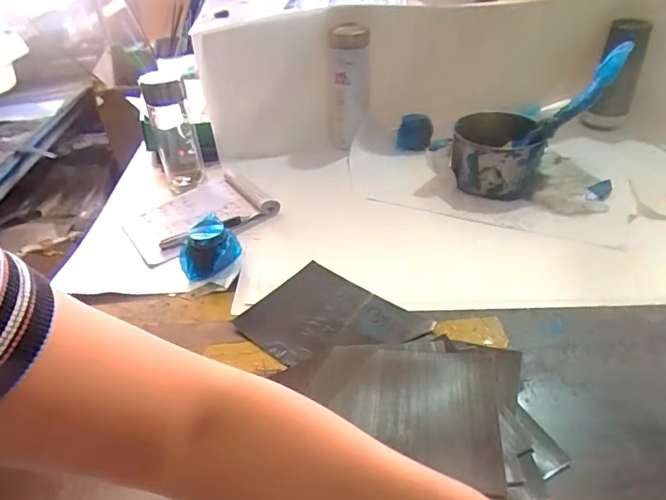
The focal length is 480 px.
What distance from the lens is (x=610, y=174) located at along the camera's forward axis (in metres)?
0.769

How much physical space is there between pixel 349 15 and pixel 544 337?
0.575 meters

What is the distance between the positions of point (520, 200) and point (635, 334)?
0.282 m

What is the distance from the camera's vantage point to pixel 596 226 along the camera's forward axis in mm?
692

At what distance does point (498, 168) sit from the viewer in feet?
2.394

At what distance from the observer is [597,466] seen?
426mm

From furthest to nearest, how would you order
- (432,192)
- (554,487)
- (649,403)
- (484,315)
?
(432,192), (484,315), (649,403), (554,487)

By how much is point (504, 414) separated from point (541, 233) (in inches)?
12.62

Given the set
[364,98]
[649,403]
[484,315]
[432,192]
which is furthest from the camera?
[364,98]

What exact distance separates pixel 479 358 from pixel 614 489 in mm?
158

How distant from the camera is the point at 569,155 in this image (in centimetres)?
84.1

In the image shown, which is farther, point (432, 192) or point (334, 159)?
point (334, 159)

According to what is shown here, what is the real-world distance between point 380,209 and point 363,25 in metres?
0.313

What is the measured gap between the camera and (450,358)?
50.8 cm

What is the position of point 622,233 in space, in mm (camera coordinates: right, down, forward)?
(402, -22, 670)

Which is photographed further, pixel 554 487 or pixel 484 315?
pixel 484 315

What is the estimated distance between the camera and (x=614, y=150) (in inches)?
33.77

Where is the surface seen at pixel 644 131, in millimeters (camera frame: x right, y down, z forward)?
(589, -224, 912)

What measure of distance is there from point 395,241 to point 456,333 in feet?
0.853

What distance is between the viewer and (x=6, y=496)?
1.361 ft

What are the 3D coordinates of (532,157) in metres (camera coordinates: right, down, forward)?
(0.297, -0.138, 0.718)

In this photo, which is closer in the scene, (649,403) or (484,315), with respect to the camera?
(649,403)

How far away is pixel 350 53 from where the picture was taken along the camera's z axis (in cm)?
86.0
